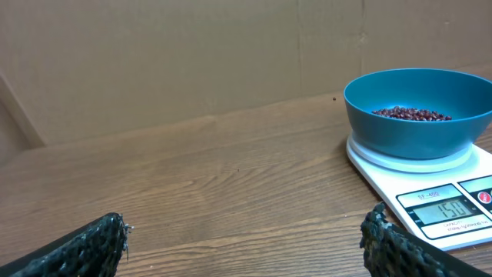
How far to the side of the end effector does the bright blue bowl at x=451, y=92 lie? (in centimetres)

right by 28.6 cm

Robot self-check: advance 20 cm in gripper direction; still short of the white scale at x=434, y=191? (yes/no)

no

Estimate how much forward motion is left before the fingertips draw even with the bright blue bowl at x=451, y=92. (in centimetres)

26.8 cm

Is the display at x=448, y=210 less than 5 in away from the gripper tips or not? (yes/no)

no

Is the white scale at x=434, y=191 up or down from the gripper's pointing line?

down

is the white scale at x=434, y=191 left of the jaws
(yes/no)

no

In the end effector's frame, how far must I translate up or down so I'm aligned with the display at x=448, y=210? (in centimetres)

down by 10.7 cm

